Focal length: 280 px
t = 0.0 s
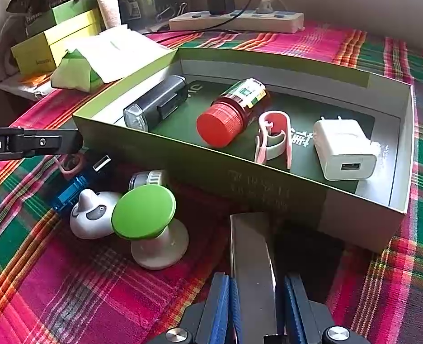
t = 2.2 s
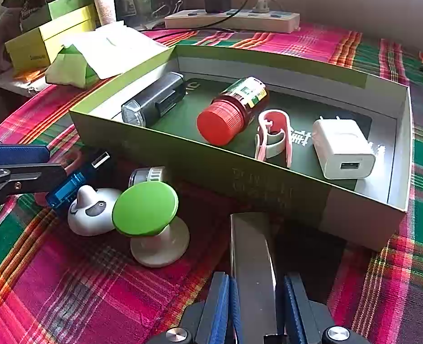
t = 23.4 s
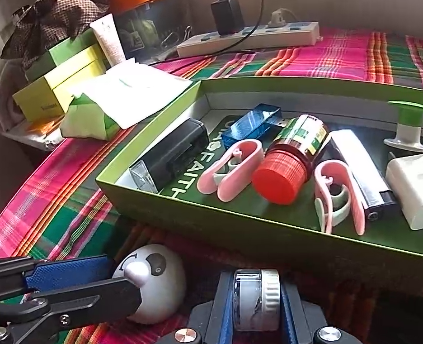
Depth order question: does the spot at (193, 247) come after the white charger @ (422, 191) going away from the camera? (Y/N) Y
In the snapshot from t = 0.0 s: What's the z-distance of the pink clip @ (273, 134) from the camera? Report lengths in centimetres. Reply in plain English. Roughly 19.2 centimeters.
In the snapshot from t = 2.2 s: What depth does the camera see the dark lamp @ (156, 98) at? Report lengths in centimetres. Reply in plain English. Maybe 21.9 centimeters.
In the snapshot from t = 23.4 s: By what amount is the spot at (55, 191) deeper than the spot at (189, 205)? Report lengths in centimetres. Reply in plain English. The spot at (55, 191) is 14.2 centimeters farther back.
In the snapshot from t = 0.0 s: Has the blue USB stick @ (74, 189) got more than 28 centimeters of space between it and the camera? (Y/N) N
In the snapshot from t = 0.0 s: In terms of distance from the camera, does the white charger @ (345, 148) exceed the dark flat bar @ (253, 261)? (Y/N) Y
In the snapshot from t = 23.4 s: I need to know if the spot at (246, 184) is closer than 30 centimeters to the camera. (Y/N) Y
